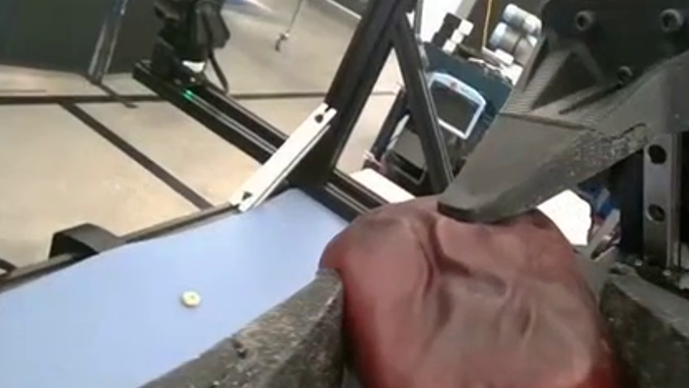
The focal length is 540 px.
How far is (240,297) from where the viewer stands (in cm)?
42.7

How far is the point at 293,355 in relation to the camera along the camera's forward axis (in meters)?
0.073

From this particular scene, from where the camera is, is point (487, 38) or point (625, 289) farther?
point (487, 38)

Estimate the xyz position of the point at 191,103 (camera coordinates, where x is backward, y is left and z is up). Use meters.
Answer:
(-0.692, 0.185, 0.111)

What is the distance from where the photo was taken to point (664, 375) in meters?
0.074

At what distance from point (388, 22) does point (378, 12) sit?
0.014 m

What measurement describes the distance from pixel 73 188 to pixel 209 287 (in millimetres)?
1605

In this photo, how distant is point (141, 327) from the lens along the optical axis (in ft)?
1.196

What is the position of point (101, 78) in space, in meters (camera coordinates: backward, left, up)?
(-2.608, 1.088, 0.524)

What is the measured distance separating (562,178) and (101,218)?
1.823 meters

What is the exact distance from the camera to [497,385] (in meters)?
0.082

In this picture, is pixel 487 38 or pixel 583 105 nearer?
pixel 583 105

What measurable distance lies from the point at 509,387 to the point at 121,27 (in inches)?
108.29

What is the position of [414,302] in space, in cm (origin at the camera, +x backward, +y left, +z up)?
(-9.5, -1.3, -2.0)

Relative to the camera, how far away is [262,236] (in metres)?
0.515

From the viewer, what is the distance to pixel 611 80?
0.134m

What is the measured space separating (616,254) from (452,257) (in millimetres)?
99

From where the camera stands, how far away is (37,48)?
92.31 inches

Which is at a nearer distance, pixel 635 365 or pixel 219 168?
pixel 635 365

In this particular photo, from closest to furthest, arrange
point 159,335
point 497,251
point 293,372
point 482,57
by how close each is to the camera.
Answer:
point 293,372 → point 497,251 → point 159,335 → point 482,57

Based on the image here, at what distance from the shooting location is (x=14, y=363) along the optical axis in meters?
0.310

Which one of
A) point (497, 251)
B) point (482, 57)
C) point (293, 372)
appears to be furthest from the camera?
point (482, 57)

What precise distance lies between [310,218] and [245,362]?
1.678 feet
